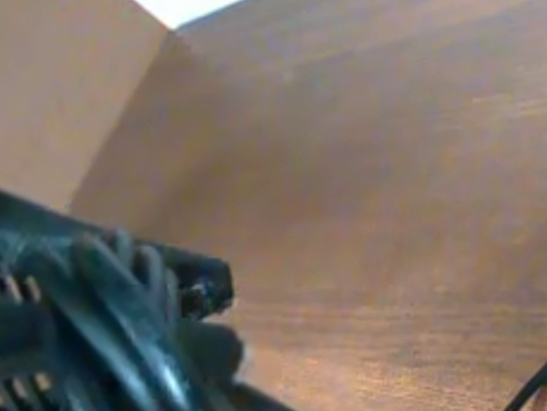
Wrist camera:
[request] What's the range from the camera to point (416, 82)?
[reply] 58.0 centimeters.
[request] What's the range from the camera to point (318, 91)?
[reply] 68.3 centimeters.
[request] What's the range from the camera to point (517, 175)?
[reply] 44.6 centimeters.
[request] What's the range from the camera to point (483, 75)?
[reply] 52.4 centimeters.
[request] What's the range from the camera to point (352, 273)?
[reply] 50.9 centimeters.
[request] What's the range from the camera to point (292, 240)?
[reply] 58.5 centimeters.
